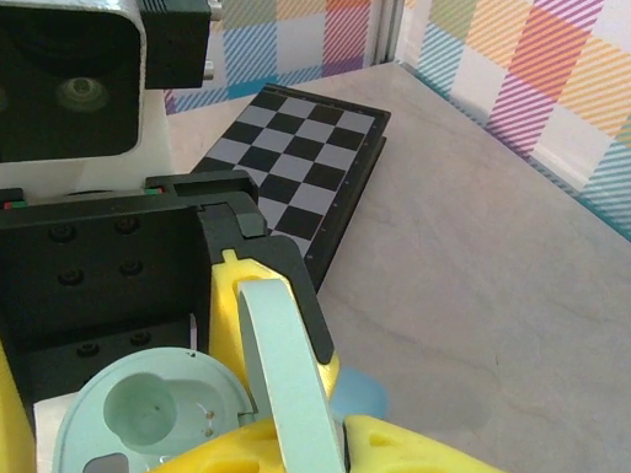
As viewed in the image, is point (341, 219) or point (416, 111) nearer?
point (341, 219)

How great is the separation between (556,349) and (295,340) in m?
0.454

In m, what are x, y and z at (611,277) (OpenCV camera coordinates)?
(0.325, 0.045, 0.522)

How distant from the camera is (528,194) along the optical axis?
61.0 cm

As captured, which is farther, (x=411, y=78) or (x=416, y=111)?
(x=411, y=78)

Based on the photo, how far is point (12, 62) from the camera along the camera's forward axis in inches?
3.34

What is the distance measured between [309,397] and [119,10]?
0.237ft

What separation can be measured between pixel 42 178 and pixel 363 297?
37.8 centimetres

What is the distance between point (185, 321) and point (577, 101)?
1.961ft

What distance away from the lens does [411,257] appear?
1.721 ft

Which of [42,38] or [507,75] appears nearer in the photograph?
[42,38]

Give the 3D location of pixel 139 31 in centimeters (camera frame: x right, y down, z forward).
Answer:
(-3.2, -3.7, 8.9)

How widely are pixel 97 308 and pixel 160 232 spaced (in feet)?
0.105

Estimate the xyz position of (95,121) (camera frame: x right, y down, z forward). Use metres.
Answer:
(-0.046, -0.024, 0.101)

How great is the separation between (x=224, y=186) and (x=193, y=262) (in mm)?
26

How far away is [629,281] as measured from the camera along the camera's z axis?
0.517 metres

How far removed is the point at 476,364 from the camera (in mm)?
438

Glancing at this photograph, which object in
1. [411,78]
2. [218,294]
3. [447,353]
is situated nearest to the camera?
[218,294]

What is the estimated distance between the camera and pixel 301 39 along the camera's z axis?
0.792 metres

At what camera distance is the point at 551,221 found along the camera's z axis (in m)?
0.577

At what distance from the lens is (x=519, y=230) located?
56.4cm

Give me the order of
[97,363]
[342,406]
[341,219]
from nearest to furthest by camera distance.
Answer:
1. [97,363]
2. [342,406]
3. [341,219]

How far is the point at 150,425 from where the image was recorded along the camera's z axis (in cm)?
10.1
